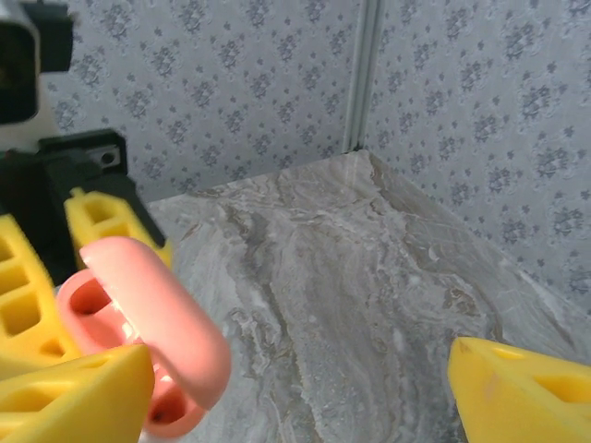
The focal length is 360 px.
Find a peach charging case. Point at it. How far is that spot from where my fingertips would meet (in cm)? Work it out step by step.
Where the fingertips would meet: at (300, 358), depth ≈ 9.3 cm
Peach charging case: at (124, 300), depth ≈ 9.7 cm
Ahead = object depth - fingertip depth = 9.7 - 9.3 = 0.4 cm
Right of the fingertips ≈ -4.8 cm
Down from the fingertips ≈ -1.4 cm
Distance = √(ahead² + right² + down²) = √(0.4² + (-4.8)² + (-1.4)²) = 5.0 cm
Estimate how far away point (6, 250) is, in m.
0.118
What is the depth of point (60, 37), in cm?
18.8
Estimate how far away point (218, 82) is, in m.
0.672
